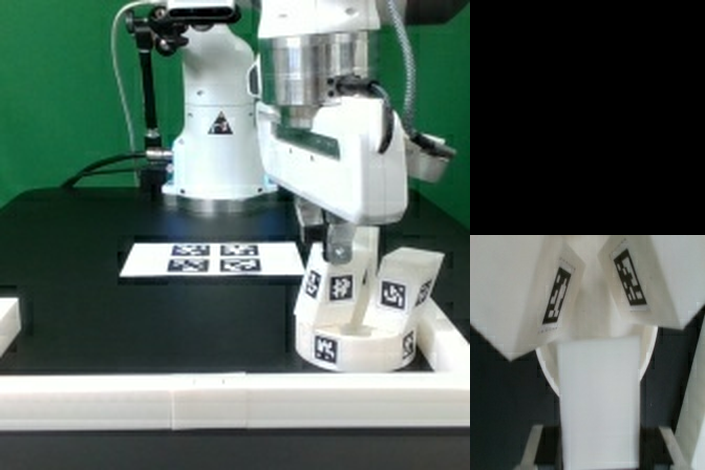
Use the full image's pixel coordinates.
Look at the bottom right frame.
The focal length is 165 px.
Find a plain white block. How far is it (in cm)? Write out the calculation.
Pixel: (596, 393)
Edge pixels: (560, 403), (639, 403)
Size in the image = 639 - 560 = 79 px
Real size ≈ 3.8 cm
Distance = focal length · real size / size in the image = 165 · 3.8 / 79 = 7.9 cm
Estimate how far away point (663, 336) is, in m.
0.163
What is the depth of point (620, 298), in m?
0.123
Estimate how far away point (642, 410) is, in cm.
17.5
